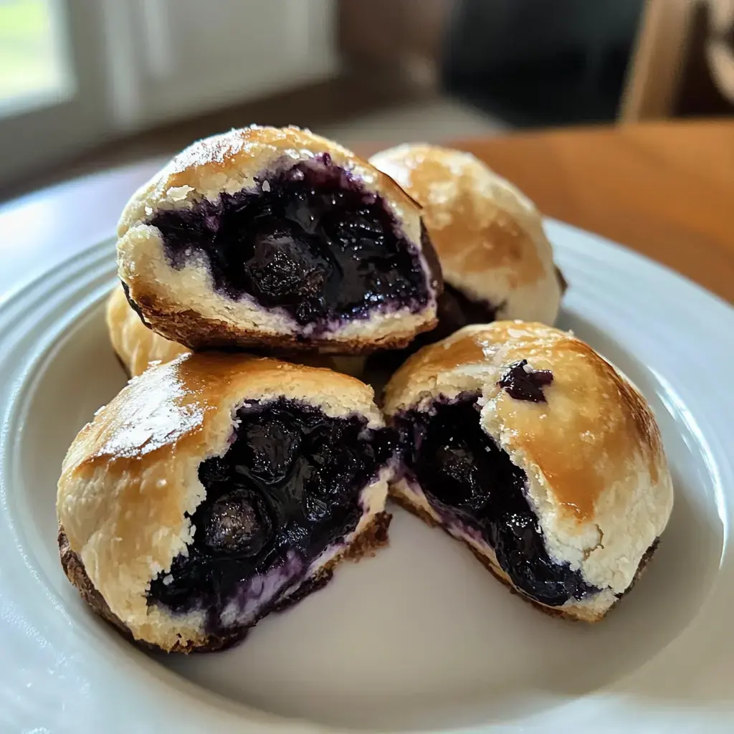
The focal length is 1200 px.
Q1. Quick check: width of the blueberry pastry at (221, 494)?
a: 70 millimeters
b: 122 millimeters
A1. a

Q2. How far does the camera sit from the blueberry pastry at (221, 494)?
a: 238 millimeters
b: 465 millimeters
A2. a

